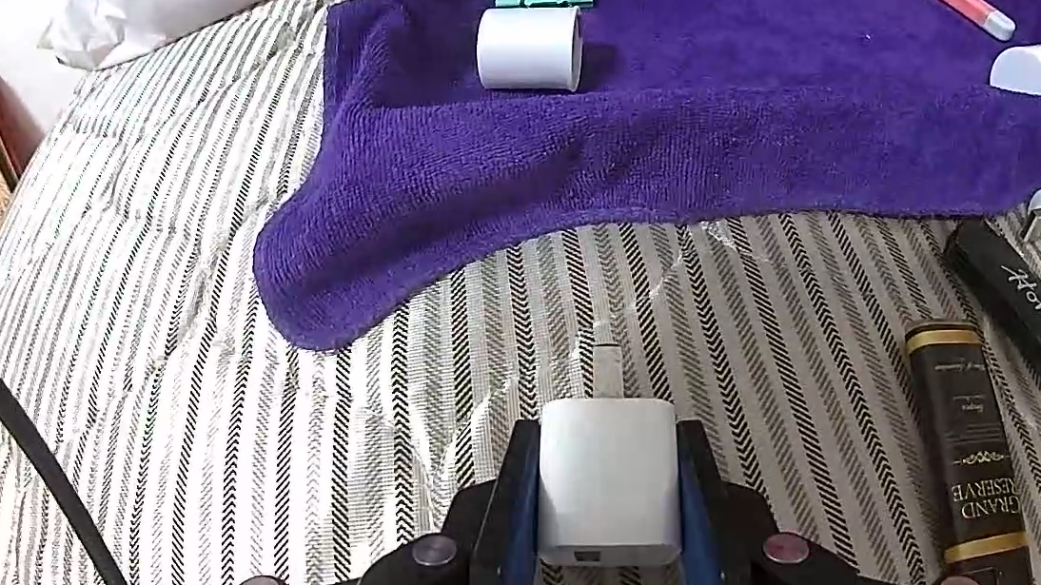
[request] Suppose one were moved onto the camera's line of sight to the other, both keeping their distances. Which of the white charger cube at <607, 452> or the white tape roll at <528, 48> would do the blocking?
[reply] the white charger cube
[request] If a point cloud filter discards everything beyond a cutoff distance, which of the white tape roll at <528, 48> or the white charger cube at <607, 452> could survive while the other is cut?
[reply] the white charger cube
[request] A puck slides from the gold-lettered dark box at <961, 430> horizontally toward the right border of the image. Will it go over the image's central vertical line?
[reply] no
